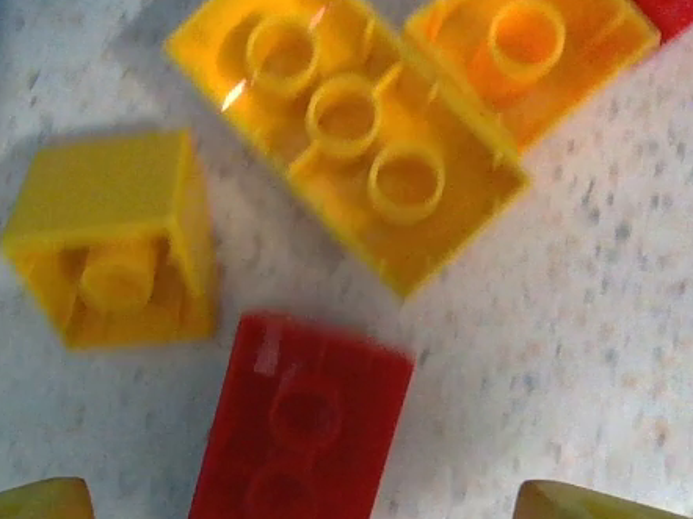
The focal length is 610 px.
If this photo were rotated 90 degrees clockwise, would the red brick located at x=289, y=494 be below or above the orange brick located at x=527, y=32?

above

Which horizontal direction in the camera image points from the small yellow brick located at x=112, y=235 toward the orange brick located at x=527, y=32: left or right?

right

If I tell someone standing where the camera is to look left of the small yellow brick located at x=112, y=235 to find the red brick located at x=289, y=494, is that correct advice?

no

